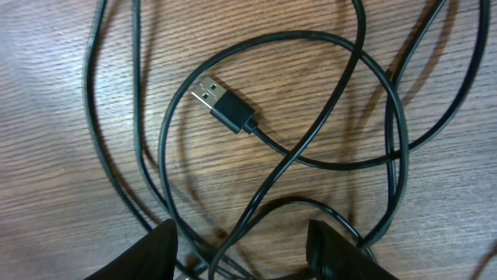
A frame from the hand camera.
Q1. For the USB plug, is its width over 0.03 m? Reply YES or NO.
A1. NO

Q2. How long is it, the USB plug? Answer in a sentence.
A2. Judging from the image, the USB plug is about 0.036 m long.

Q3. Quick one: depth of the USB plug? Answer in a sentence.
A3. The USB plug appears at a camera distance of 0.121 m.

